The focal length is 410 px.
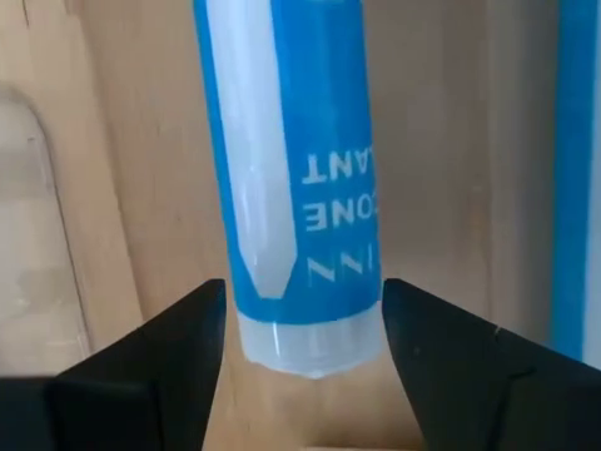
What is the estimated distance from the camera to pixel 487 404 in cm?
6.6

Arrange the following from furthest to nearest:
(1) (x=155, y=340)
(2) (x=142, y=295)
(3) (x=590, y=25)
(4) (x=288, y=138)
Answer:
1. (2) (x=142, y=295)
2. (3) (x=590, y=25)
3. (4) (x=288, y=138)
4. (1) (x=155, y=340)

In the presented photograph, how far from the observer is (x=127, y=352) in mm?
64

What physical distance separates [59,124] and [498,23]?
16.2 centimetres

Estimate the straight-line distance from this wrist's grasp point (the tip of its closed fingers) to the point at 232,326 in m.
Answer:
0.07

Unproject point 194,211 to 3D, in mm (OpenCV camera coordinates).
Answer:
(-41, -6, 155)

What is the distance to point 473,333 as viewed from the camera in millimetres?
75

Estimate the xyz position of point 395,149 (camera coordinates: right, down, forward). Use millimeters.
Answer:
(33, -27, 148)

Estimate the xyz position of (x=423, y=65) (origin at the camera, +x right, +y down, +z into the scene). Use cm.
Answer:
(4.2, -5.5, 14.2)

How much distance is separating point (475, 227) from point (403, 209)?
0.087 feet

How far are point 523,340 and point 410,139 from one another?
0.293 ft

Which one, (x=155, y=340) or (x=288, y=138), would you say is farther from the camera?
(x=288, y=138)

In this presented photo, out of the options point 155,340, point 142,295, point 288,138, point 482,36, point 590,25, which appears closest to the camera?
point 155,340

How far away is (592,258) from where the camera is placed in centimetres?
11.9

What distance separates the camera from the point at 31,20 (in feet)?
0.47

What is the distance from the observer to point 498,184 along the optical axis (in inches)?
5.86

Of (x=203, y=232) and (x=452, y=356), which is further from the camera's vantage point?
(x=203, y=232)

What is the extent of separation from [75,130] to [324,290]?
119 millimetres

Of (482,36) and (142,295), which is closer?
(482,36)

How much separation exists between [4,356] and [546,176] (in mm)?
234

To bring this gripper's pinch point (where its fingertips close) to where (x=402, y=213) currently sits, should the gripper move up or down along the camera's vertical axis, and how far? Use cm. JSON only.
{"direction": "up", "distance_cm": 2.4}

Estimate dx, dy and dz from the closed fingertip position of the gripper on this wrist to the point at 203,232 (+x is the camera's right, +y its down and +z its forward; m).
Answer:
(-0.040, -0.017, 0.047)

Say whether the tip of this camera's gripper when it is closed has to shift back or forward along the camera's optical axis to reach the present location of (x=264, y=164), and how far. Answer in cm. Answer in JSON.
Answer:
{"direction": "back", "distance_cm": 1.8}

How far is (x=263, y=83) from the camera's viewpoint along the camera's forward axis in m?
0.09

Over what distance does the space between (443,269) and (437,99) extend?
0.06 metres

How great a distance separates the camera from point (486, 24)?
13.9 centimetres

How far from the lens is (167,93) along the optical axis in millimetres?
146
